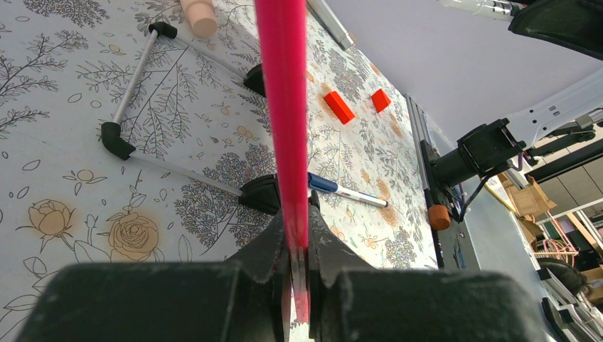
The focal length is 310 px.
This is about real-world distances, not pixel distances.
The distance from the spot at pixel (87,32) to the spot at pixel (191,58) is 3.4 inches.
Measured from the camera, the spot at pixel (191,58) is 11.4 inches away.
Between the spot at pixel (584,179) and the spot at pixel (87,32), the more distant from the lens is the spot at pixel (584,179).
